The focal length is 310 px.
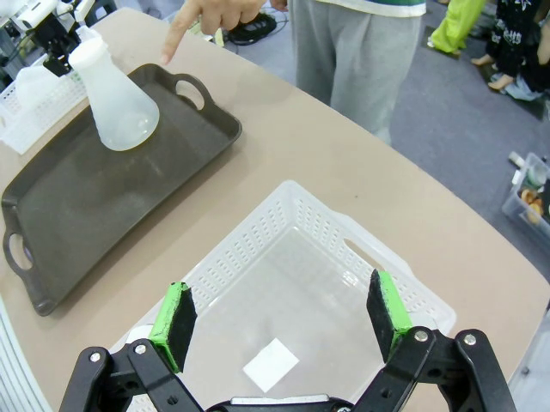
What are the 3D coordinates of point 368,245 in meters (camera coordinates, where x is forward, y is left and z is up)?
(0.274, -0.083, -0.029)

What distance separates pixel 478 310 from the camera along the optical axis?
30.4 cm

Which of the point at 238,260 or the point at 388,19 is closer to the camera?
the point at 238,260

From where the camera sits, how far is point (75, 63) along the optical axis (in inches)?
11.74

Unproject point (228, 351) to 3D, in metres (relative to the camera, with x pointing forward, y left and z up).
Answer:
(0.314, 0.052, -0.150)

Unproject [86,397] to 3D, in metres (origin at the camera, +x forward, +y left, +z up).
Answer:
(0.063, 0.052, -0.051)

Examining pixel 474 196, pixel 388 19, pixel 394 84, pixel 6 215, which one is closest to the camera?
pixel 6 215

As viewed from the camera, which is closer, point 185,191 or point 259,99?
point 185,191

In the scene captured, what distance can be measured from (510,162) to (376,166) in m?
1.47

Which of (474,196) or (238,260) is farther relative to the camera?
(474,196)

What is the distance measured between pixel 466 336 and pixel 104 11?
126.73 inches

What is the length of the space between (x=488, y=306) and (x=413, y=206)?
16.0 centimetres

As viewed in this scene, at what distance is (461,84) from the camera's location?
62.05 inches

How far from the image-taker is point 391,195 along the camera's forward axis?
0.38 meters

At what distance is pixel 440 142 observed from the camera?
1.41 meters

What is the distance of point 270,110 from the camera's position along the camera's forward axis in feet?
1.49

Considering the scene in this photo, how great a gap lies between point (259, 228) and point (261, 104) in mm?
233

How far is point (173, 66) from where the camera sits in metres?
0.53

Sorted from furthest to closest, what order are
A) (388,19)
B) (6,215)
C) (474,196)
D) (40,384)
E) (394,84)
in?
(474,196) > (394,84) > (388,19) > (6,215) > (40,384)

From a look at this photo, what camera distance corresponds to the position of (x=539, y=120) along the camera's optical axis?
1.42 m

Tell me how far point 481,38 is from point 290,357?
2.61 metres

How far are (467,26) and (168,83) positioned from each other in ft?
6.50

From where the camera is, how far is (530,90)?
133.6 centimetres
